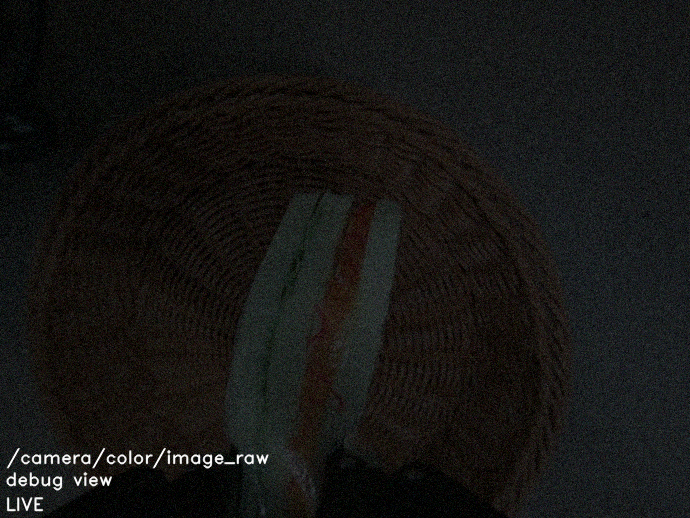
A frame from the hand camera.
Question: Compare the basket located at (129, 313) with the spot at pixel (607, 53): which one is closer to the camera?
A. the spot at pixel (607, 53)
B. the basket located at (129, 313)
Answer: A. the spot at pixel (607, 53)

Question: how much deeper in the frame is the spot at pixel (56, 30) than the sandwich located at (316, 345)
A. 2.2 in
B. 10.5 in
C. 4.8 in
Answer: C. 4.8 in

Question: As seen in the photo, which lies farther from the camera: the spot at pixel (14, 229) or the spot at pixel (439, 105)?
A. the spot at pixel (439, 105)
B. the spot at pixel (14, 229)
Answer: B. the spot at pixel (14, 229)

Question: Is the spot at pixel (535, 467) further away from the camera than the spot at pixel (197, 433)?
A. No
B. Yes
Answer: A. No

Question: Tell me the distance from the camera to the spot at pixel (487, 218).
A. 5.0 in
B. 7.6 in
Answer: B. 7.6 in

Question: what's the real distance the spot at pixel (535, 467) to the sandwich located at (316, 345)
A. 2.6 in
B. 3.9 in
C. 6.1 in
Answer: C. 6.1 in

